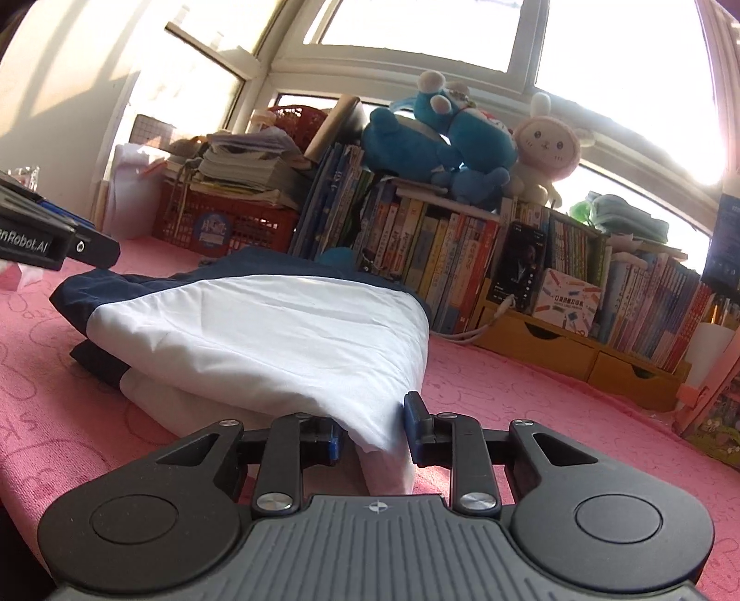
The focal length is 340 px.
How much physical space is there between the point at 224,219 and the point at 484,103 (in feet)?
2.075

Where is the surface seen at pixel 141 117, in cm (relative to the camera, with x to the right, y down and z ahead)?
(-50.5, -43.2, 51.9)

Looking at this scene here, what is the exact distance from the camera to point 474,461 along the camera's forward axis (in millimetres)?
71

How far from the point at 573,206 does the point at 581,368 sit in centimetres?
33.4

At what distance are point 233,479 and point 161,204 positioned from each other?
79.6cm

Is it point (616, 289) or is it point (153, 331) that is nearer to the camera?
point (153, 331)

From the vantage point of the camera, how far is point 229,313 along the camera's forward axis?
177 millimetres

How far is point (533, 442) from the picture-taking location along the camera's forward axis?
77 mm

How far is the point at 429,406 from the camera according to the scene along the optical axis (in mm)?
302

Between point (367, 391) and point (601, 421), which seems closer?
point (367, 391)

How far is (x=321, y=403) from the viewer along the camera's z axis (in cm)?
11.2

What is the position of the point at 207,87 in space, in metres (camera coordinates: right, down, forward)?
(-0.434, -0.592, 0.662)

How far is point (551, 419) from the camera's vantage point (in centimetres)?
35.5

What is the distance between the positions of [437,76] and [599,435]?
0.635m

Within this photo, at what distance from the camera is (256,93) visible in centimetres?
80.8

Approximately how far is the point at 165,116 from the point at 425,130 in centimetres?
58.7

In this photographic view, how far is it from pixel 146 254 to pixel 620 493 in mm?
661

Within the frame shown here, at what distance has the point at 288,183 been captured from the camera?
1.940ft

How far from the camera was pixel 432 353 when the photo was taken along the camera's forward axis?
480 millimetres

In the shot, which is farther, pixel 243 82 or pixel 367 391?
pixel 243 82

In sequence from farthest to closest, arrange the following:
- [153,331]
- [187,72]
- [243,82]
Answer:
[243,82], [187,72], [153,331]

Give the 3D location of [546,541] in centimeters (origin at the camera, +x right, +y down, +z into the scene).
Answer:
(2.7, 3.6, 4.3)

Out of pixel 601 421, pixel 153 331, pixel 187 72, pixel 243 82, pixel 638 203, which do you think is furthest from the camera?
pixel 243 82
